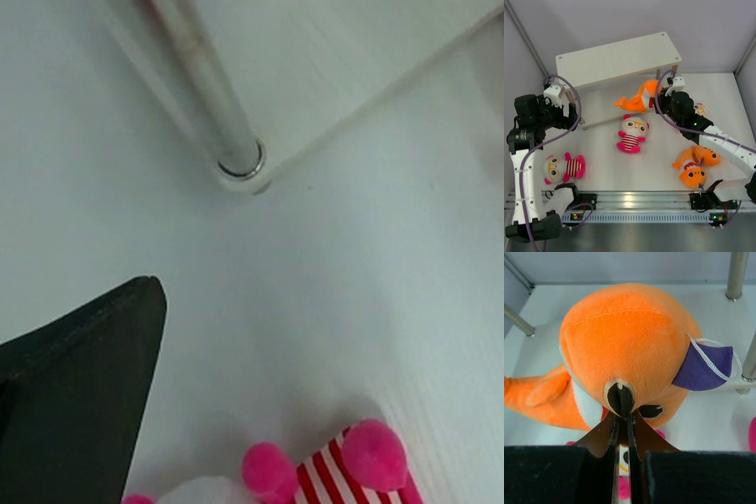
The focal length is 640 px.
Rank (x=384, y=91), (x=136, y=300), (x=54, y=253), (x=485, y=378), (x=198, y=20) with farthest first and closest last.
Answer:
(x=54, y=253), (x=485, y=378), (x=384, y=91), (x=198, y=20), (x=136, y=300)

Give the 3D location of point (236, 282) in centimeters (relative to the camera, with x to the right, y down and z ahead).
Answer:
(-1.0, 2.1, 44.2)

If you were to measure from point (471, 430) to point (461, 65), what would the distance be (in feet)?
0.835

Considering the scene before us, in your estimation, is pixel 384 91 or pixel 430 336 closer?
pixel 384 91

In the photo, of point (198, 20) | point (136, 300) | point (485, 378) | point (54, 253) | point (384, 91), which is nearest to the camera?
point (136, 300)

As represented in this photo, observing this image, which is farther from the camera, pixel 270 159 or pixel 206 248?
pixel 206 248

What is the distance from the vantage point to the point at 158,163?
45.6cm

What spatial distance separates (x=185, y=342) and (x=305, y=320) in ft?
0.271

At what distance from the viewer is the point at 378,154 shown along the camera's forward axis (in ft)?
1.434

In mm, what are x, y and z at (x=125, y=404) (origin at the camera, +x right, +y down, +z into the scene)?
(-25, 30, 132)

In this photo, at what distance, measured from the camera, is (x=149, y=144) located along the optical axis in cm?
45.8

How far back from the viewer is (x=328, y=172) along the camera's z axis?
441mm

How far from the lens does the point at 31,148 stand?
46.9 cm

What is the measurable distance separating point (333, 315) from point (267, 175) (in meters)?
0.110

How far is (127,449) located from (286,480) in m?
0.250

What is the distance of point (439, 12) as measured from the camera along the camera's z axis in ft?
1.236

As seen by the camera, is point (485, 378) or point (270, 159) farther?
point (485, 378)

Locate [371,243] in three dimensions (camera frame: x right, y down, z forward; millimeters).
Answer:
(83, -6, 432)

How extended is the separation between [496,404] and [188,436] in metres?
0.206

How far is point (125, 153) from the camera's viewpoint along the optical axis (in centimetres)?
46.0

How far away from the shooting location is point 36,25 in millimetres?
477

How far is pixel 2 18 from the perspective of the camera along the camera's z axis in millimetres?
481

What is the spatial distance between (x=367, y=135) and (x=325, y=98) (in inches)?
2.78
